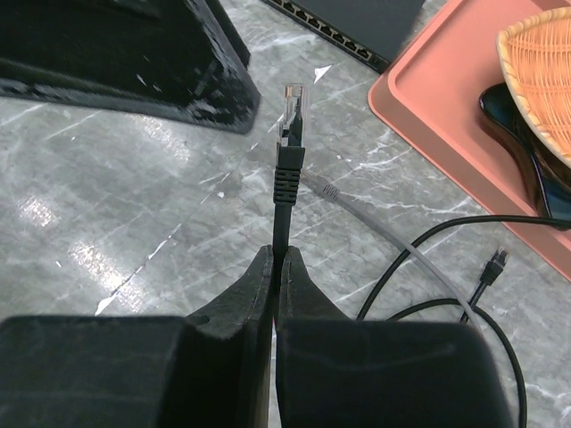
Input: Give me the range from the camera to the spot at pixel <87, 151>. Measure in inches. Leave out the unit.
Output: 12.5
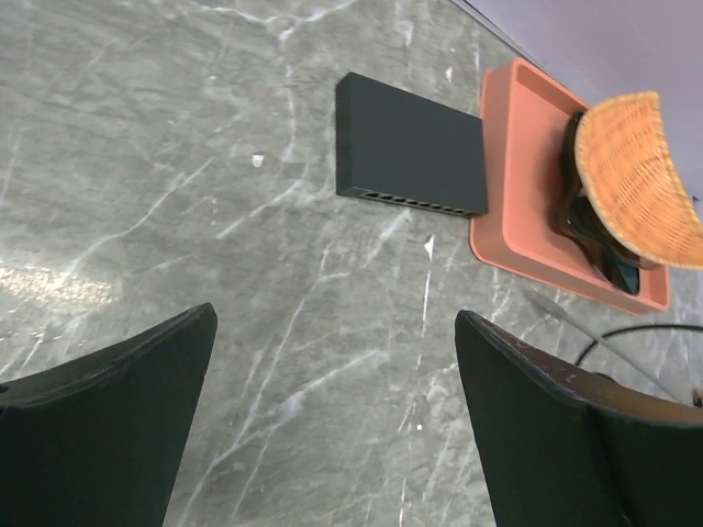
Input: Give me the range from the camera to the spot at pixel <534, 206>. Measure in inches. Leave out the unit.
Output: 18.8
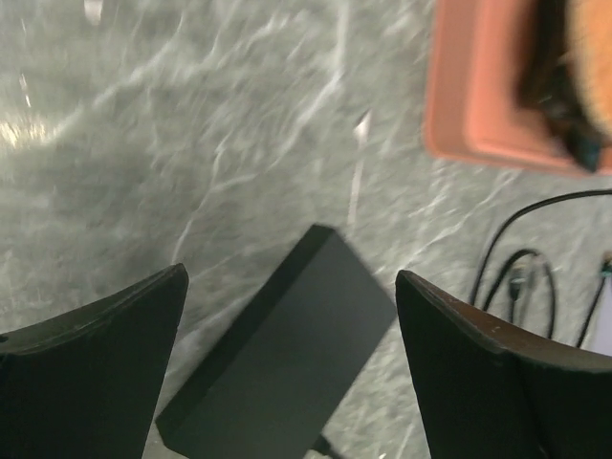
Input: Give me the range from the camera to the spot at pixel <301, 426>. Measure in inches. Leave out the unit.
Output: 9.9
